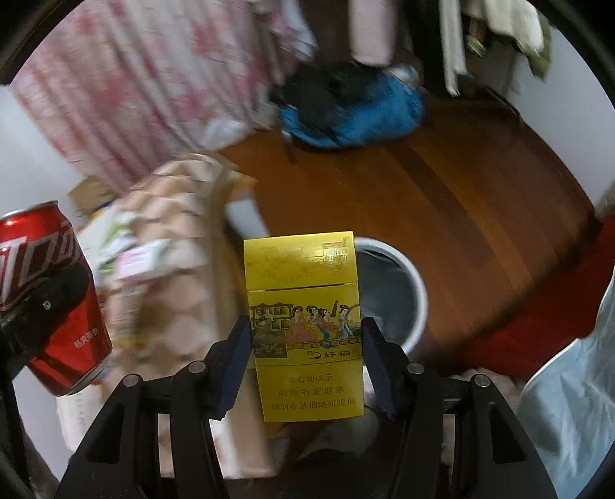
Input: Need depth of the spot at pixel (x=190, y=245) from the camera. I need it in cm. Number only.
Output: 32.7
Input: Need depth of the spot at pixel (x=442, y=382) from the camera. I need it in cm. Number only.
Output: 6.5
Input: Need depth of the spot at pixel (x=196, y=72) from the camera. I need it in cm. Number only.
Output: 69.2
